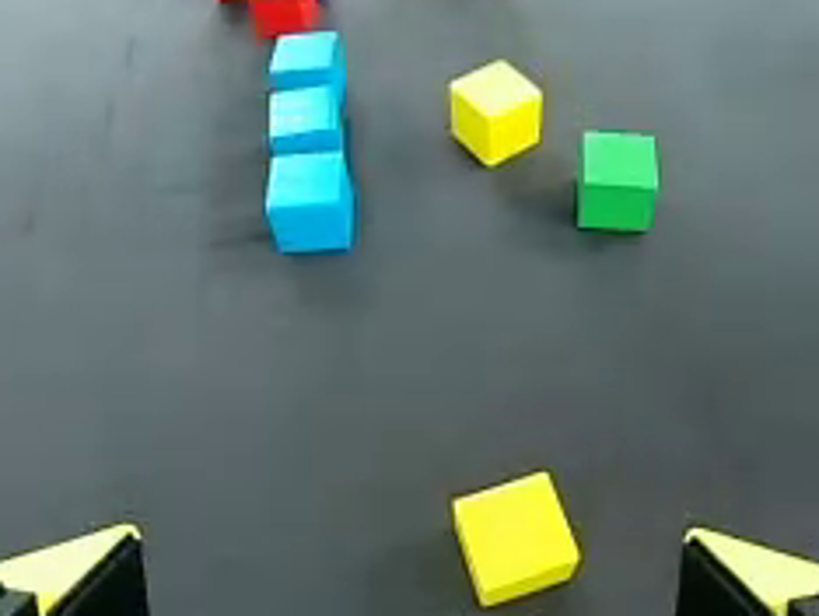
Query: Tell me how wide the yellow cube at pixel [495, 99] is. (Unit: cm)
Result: 4.3 cm
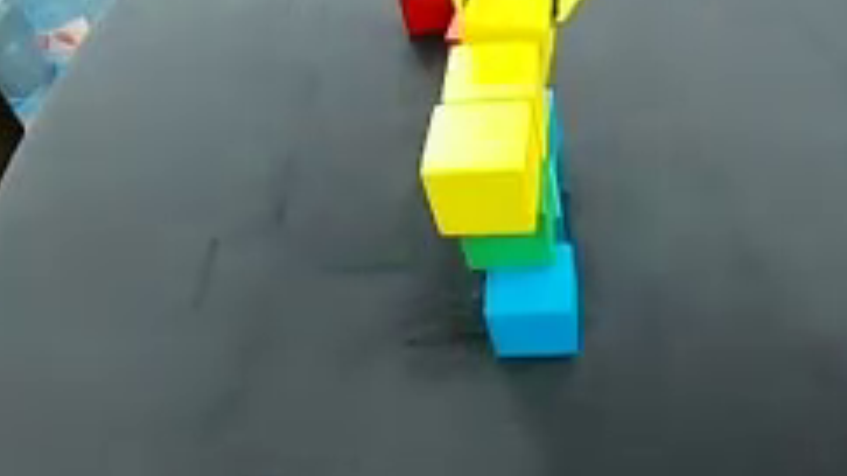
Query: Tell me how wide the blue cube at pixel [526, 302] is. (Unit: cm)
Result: 3.1 cm
